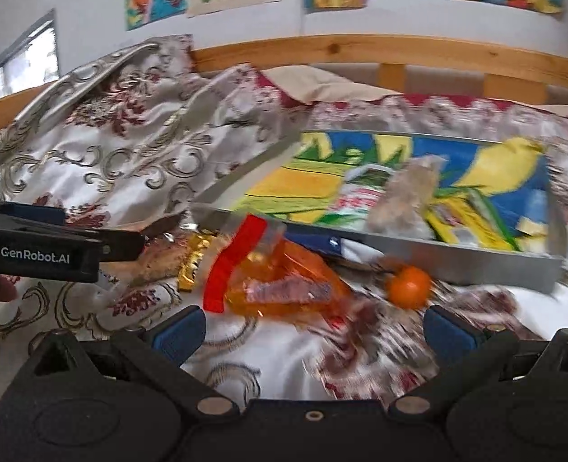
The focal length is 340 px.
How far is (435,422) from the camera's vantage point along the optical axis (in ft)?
0.163

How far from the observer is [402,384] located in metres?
0.152

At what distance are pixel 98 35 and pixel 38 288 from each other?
3.316ft

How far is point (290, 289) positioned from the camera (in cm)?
21.0

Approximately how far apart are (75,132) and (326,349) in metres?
0.486

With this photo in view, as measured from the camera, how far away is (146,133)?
1.698ft

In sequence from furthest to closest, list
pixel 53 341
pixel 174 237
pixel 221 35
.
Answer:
pixel 221 35 > pixel 174 237 > pixel 53 341

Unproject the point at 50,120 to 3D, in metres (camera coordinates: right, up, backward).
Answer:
(-0.382, 0.173, -0.429)

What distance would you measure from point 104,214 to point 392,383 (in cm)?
30.9

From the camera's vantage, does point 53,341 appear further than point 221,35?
No

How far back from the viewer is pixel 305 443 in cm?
4.8

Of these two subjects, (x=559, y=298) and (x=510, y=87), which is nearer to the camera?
(x=559, y=298)

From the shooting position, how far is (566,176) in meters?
0.308

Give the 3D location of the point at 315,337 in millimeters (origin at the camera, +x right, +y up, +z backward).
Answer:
(18, -63, -194)

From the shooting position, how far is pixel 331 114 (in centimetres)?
53.6

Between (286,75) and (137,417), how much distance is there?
60.7cm

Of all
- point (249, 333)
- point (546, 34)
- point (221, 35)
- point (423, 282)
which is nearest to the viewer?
point (249, 333)

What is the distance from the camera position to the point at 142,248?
0.647 feet

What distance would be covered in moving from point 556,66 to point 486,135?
223 millimetres

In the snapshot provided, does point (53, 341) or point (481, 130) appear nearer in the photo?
point (53, 341)

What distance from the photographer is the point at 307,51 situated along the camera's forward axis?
0.575m

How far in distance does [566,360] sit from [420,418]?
0.050 m

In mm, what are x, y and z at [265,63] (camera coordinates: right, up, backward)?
(-43, 332, -617)
